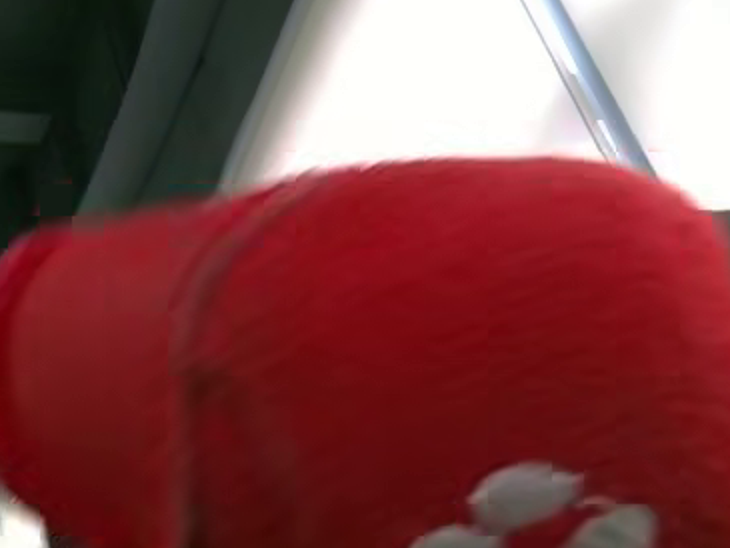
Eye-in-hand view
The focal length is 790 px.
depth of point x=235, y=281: 6.3 cm.
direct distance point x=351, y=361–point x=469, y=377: 0.9 cm.
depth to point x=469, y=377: 6.0 cm.
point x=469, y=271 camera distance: 6.2 cm.
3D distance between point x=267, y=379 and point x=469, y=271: 1.8 cm.
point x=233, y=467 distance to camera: 6.1 cm.
